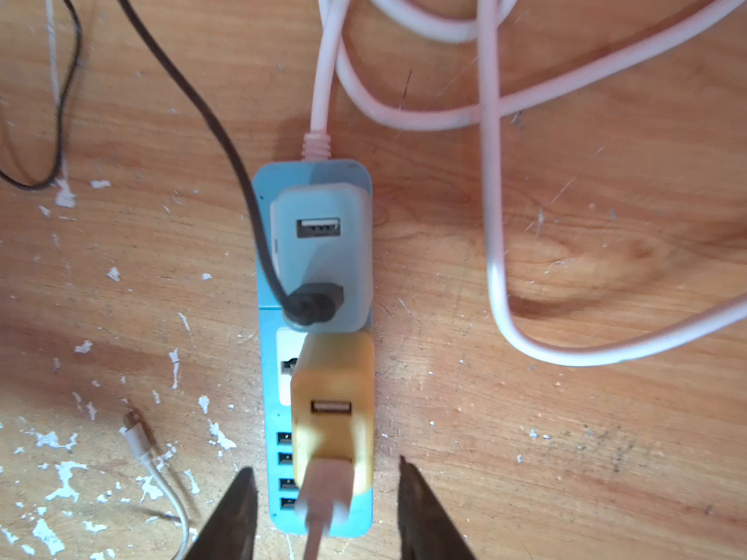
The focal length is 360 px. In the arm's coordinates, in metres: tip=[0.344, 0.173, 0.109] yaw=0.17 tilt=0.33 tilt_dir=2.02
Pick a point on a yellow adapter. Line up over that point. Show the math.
Yellow adapter: at (331, 385)
Where the gripper would land: (335, 462)
Gap right in the image ≈ -0.002 m
Gap up in the image ≈ 0.019 m
Image right, in the arm's axes = (cos(yaw), sin(yaw)) = (cos(0.17), sin(0.17)) = (0.986, 0.169)
Image up, in the arm's axes = (-sin(yaw), cos(yaw)) = (-0.169, 0.986)
Move = gap right × image right + gap up × image up = -0.002 × (0.986, 0.169) + 0.019 × (-0.169, 0.986) = (-0.005, 0.018) m
Target = tip + move = (0.344, 0.173) + (-0.005, 0.018) = (0.339, 0.191) m
Length of the move = √((-0.005)² + 0.018²) = 0.019 m
Already lined up (within 0.02 m)? 0.019 < 0.02, so yes
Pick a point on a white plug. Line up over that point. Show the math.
White plug: at (320, 216)
Where the gripper would land: (335, 462)
Gap right in the image ≈ -0.005 m
Gap up in the image ≈ 0.066 m
Image right, in the arm's axes = (cos(yaw), sin(yaw)) = (cos(0.17), sin(0.17)) = (0.986, 0.169)
Image up, in the arm's axes = (-sin(yaw), cos(yaw)) = (-0.169, 0.986)
Move = gap right × image right + gap up × image up = -0.005 × (0.986, 0.169) + 0.066 × (-0.169, 0.986) = (-0.016, 0.064) m
Target = tip + move = (0.344, 0.173) + (-0.016, 0.064) = (0.328, 0.237) m
Length of the move = √((-0.016)² + 0.064²) = 0.066 m
Already lined up (within 0.02 m)? 0.066 ≥ 0.02, so no
